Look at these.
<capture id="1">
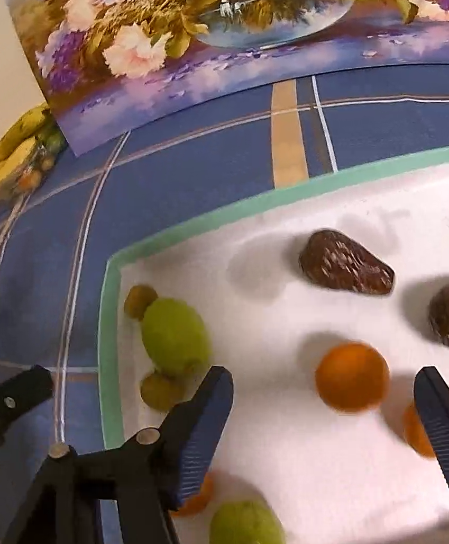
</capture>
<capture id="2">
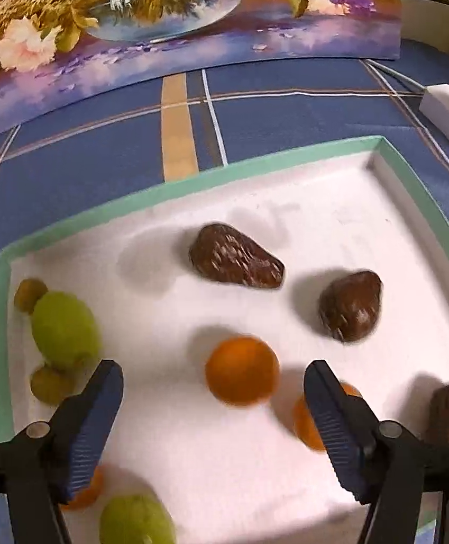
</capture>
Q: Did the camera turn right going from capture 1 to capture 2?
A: Yes.
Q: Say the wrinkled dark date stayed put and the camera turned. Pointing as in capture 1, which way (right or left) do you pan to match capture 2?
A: Right.
